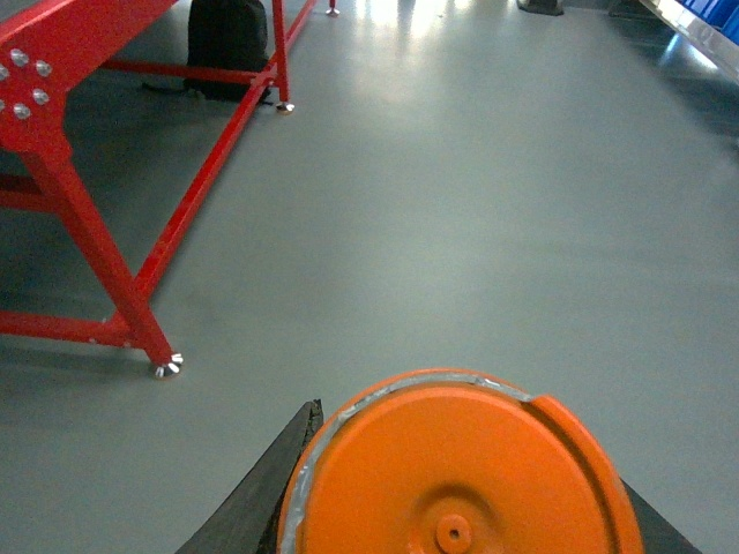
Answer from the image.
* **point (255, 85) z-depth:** 195.7 centimetres
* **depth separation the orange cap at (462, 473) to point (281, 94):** 201.7 centimetres
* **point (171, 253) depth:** 128.1 centimetres
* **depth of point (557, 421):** 6.5 centimetres
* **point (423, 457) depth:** 6.3 centimetres
